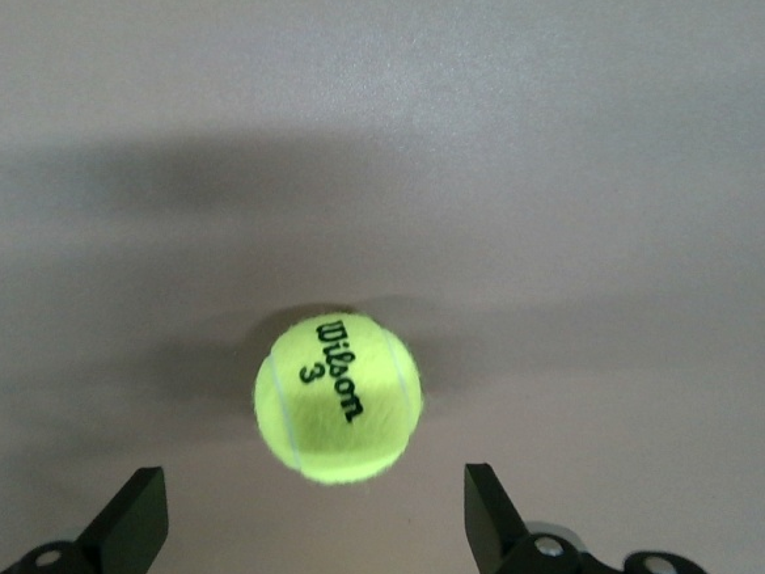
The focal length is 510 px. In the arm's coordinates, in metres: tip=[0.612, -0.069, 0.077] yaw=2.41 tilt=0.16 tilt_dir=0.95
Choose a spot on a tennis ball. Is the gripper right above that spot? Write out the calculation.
Tennis ball: pixel (338, 387)
Going straight down, the gripper lands at: (317, 438)
Gap right in the picture ≈ 0.008 m
Gap up in the picture ≈ 0.018 m
Picture right, in the arm's axes = (cos(yaw), sin(yaw)) = (cos(2.41), sin(2.41)) = (-0.744, 0.668)
Picture up, in the arm's axes = (-sin(yaw), cos(yaw)) = (-0.668, -0.744)
Move = gap right * picture right + gap up * picture up = 0.008 * (-0.744, 0.668) + 0.018 * (-0.668, -0.744) = (-0.018, -0.008) m
Goal = tip + move = (0.612, -0.069) + (-0.018, -0.008) = (0.594, -0.077) m
Length of the move = sqrt((-0.018)^2 + (-0.008)^2) = 0.01970 m
Lined up (within 0.02 m)? 0.01970 < 0.02, so yes
